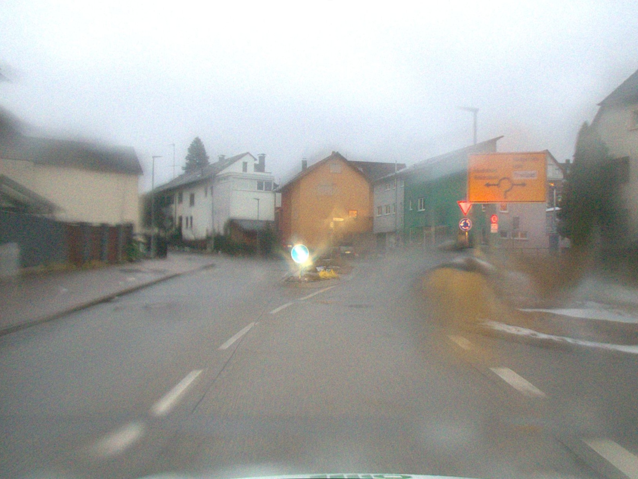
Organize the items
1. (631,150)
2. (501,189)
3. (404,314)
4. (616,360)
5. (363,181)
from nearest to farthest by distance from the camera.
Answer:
(616,360) → (404,314) → (501,189) → (631,150) → (363,181)

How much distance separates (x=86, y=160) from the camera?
38.5 m

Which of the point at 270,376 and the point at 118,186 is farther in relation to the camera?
the point at 118,186

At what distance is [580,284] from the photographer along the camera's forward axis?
507 inches

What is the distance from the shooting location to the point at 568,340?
31.7 ft

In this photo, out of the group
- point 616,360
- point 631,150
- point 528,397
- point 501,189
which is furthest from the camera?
point 631,150

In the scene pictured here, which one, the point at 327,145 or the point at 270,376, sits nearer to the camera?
the point at 270,376

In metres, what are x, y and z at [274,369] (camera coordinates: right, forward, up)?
(-0.55, 7.89, -1.51)

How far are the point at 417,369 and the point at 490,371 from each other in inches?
34.5

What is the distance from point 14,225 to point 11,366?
13.2m

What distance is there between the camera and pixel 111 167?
39.2 m

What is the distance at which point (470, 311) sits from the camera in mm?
12239

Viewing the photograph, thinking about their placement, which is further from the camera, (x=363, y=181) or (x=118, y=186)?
(x=363, y=181)

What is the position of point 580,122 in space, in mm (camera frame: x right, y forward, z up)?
(6286, 15351, 2668)

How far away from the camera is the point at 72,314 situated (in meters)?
13.6

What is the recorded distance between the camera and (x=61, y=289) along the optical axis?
62.0 ft

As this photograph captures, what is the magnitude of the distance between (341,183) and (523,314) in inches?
2610

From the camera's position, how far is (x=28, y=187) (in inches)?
1457

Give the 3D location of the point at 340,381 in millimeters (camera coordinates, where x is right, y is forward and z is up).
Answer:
(239, 7252, -1526)

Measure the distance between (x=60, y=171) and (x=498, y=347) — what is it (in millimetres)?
33820

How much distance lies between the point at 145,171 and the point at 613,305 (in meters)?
31.9

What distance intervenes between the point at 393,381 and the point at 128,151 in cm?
3784

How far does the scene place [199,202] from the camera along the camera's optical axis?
67377 millimetres
